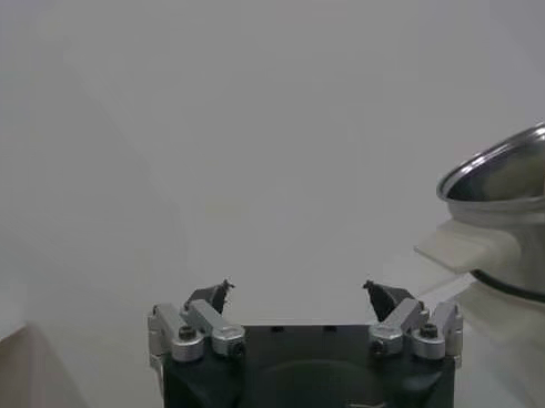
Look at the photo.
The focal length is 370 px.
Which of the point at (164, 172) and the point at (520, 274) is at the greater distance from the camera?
the point at (164, 172)
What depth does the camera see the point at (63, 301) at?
0.612 m
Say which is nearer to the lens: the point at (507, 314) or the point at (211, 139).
the point at (507, 314)
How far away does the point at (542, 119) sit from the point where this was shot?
0.584 m
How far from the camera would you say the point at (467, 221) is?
0.283 m
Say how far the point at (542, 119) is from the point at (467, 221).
0.443 m
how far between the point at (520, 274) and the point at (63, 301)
0.646 m
